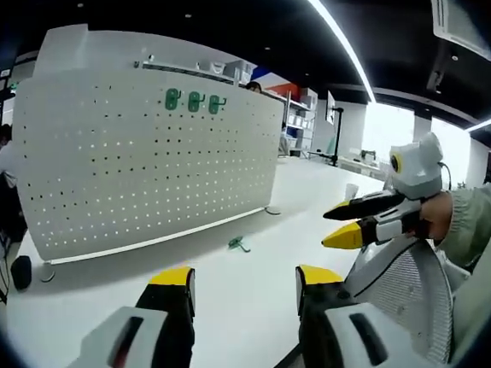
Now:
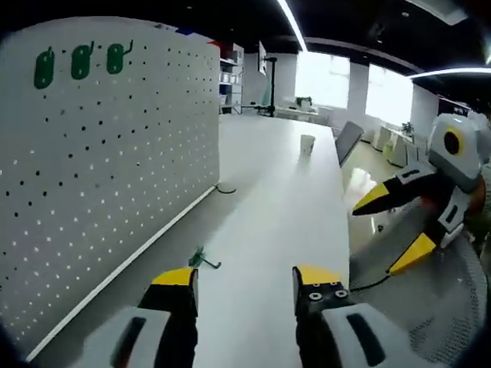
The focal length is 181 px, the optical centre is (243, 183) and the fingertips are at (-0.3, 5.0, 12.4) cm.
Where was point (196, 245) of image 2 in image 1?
[237, 237]
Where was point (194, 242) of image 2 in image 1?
[236, 236]
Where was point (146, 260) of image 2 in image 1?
[195, 237]
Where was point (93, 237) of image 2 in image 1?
[151, 209]
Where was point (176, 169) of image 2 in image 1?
[236, 185]
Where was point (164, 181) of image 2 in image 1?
[222, 191]
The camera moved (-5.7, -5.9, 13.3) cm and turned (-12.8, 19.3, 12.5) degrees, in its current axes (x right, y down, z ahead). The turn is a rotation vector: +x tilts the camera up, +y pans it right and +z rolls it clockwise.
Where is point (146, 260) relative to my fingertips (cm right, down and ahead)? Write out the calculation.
In image 1: (195, 237)
Lens distortion: too large to triangulate
Depth ≈ 25.9 cm
Right of the camera ≈ -16.8 cm
Down from the camera ≈ 13.3 cm
From the fingertips = (right, down, depth) − fingertips = (-16.8, 13.3, 25.9) − (-0.3, 5.0, 12.4) = (-16.5, 8.3, 13.5) cm
Between the fingers? no
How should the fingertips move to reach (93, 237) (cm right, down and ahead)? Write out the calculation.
In image 1: (151, 209)
Lens distortion: too large to triangulate
Depth ≈ 17.9 cm
Right of the camera ≈ -21.0 cm
Down from the camera ≈ 7.5 cm
From the fingertips = (right, down, depth) − fingertips = (-21.0, 7.5, 17.9) − (-0.3, 5.0, 12.4) = (-20.7, 2.5, 5.5) cm
Between the fingers? no
